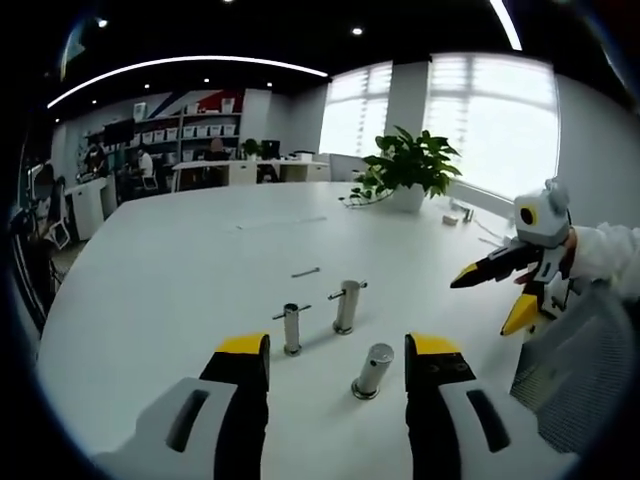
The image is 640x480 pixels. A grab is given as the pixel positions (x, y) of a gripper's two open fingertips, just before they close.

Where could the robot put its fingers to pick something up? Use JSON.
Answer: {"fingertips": [[266, 339], [319, 320]]}

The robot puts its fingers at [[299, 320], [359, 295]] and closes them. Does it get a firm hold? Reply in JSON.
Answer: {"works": false, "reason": "blocked"}

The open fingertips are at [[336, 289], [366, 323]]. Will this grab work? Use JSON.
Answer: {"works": true}

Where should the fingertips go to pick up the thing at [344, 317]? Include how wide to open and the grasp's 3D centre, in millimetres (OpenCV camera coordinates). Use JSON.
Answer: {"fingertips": [[314, 319], [372, 295]], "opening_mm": 84, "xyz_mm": [13, 70, 229]}

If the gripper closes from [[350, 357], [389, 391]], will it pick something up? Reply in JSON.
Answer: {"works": true}

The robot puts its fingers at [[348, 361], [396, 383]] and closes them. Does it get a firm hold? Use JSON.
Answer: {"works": true}

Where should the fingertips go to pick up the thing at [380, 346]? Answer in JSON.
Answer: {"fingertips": [[337, 365], [406, 376]]}

